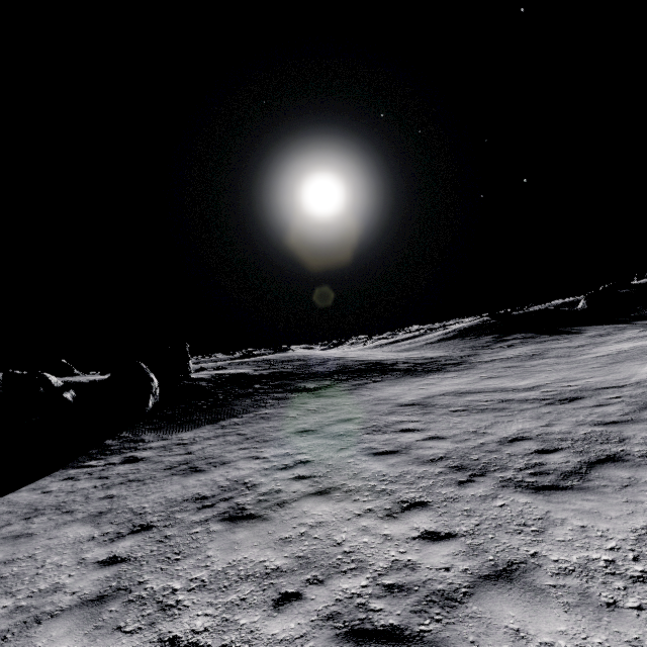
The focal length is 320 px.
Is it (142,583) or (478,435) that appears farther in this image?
(478,435)

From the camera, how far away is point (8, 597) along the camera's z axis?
17.7 ft

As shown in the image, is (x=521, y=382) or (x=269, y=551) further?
(x=521, y=382)

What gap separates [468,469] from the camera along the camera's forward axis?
23.6 ft

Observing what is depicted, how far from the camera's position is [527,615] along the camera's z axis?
11.0 feet

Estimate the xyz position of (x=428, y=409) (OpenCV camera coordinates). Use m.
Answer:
(4.13, 3.41, 12.76)

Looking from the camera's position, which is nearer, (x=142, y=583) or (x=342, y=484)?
(x=142, y=583)

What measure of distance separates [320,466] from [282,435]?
3979 mm

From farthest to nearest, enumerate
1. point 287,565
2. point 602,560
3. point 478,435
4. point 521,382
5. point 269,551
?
point 521,382 > point 478,435 > point 269,551 > point 287,565 > point 602,560

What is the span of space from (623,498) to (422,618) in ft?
12.9

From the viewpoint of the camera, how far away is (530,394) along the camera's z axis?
1241 cm

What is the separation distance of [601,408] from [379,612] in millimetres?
9429

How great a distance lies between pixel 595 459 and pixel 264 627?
265 inches

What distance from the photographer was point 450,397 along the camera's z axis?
46.1ft

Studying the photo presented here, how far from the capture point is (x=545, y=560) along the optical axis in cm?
407

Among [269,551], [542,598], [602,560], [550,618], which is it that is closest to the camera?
[550,618]

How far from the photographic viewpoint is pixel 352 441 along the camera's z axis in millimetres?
10547

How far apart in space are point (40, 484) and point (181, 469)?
568 cm

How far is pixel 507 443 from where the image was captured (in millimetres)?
8227

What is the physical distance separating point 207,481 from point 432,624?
7338 mm

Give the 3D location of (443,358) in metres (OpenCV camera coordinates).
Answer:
(9.36, 2.72, 25.27)

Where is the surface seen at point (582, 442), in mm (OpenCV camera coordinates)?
(5946, 2724, 7418)

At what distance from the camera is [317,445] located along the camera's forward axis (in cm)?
1073
